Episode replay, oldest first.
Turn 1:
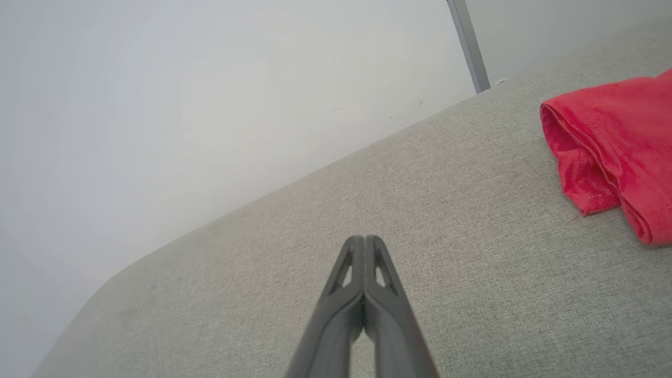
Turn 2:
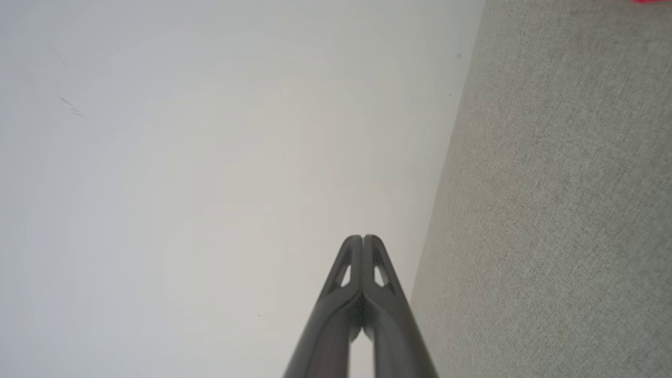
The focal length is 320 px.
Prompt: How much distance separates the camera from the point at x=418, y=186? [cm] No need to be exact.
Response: 59 centimetres.

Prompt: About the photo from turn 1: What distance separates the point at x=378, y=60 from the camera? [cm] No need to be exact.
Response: 59 centimetres.

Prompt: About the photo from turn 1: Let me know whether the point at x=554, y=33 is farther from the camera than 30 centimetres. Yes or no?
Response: Yes.

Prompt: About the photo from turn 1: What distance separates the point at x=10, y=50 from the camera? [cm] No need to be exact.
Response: 56 centimetres.

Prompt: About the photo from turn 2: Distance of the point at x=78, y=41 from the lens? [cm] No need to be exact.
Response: 53 centimetres.

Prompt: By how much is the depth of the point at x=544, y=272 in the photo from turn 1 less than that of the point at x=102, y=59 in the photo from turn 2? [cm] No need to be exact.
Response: 36 centimetres.

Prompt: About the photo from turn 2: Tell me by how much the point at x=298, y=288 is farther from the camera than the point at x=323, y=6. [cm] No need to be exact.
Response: 14 centimetres.

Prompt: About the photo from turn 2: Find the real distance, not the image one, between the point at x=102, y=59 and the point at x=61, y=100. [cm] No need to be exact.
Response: 11 centimetres.

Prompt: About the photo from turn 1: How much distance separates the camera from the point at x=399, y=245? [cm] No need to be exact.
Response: 26 centimetres.

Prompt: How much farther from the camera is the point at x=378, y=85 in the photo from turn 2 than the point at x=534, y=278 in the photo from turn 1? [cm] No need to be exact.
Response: 35 centimetres.

